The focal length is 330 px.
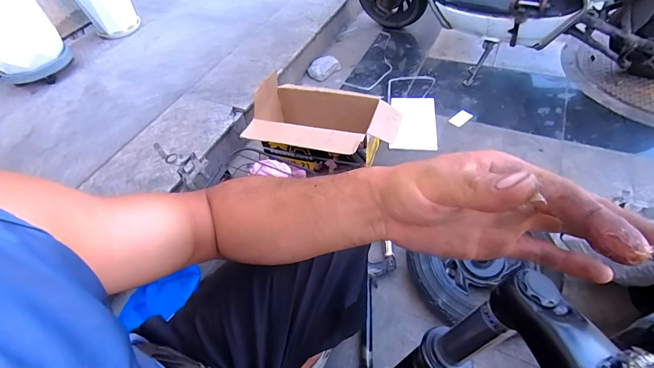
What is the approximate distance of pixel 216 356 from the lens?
0.459m

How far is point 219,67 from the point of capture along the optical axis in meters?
1.480

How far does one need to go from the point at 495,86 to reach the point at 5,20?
2.058 m

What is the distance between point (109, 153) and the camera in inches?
48.17

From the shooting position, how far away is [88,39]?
1.774 meters

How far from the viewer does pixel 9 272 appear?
199mm

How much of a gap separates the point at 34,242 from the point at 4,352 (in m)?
0.063

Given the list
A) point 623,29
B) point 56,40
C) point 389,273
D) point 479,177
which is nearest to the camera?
point 479,177

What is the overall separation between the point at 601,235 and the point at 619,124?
1389mm

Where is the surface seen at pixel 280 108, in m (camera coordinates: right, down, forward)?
(-0.175, -0.288, 1.271)

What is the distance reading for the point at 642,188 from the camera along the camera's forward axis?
1032 millimetres

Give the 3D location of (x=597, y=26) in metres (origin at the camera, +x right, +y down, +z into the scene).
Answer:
(1.010, -0.588, 1.244)

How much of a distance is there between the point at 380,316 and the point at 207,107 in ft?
3.237

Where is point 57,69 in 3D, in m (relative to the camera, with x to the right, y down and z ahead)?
(-1.200, -0.509, 1.486)

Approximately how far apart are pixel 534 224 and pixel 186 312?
1.543 ft

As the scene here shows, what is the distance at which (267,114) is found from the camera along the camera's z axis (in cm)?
121.3

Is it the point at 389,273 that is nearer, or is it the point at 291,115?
the point at 389,273

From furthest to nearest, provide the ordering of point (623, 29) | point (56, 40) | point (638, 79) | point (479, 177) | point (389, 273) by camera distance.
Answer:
point (56, 40)
point (638, 79)
point (623, 29)
point (389, 273)
point (479, 177)

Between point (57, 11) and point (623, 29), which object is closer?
point (623, 29)

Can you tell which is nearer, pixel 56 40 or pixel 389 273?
pixel 389 273

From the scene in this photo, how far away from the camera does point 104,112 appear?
1.388 m

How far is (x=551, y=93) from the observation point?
1.585m
